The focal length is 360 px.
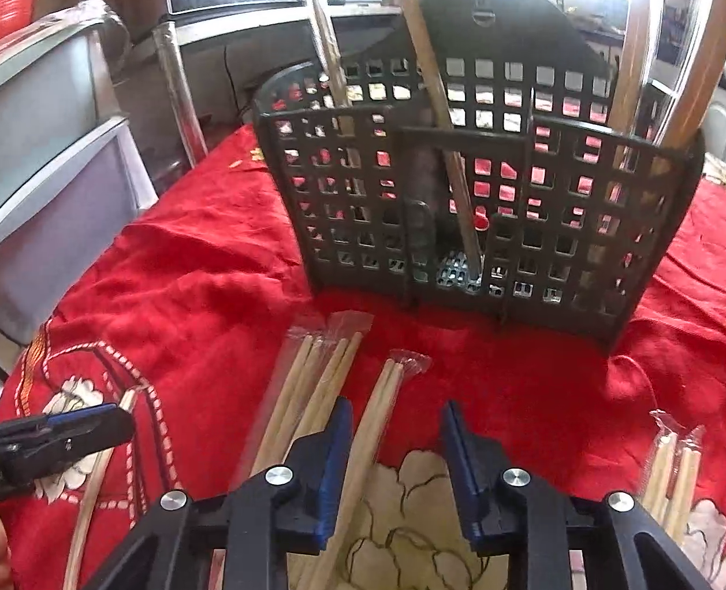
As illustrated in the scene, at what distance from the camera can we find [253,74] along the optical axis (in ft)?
3.195

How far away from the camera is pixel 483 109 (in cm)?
16.0

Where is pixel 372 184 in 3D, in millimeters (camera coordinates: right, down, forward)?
(3, -46, 144)

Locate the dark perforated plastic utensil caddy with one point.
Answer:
[458, 203]

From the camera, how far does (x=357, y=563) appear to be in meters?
0.099

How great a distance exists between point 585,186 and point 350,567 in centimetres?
16.1

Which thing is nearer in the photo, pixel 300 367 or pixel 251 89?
pixel 300 367

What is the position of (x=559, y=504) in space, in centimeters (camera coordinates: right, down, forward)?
(4.3, 4.6, 5.9)

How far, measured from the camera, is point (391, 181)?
0.139m

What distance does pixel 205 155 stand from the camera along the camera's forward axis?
0.459 metres

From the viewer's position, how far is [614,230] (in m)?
0.108

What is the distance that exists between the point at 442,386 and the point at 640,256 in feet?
0.328

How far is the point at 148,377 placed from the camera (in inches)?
7.05

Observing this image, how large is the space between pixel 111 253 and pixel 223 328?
213mm

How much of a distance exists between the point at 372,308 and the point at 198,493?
0.125 metres

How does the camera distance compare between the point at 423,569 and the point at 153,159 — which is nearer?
the point at 423,569

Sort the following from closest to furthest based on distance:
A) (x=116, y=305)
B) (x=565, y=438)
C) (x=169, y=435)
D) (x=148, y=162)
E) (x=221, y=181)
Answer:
(x=565, y=438)
(x=169, y=435)
(x=116, y=305)
(x=221, y=181)
(x=148, y=162)

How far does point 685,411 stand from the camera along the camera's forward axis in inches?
4.11
